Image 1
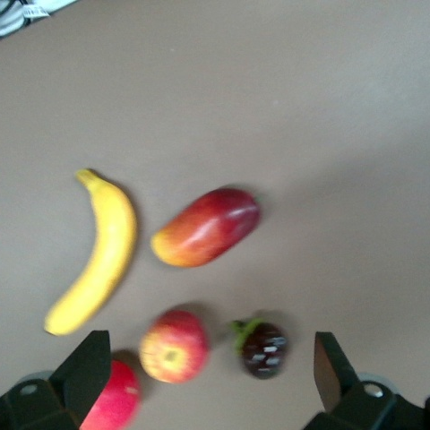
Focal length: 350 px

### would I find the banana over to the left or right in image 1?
left

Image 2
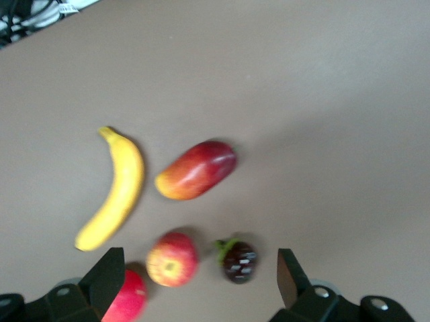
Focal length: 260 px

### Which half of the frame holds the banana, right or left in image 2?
left

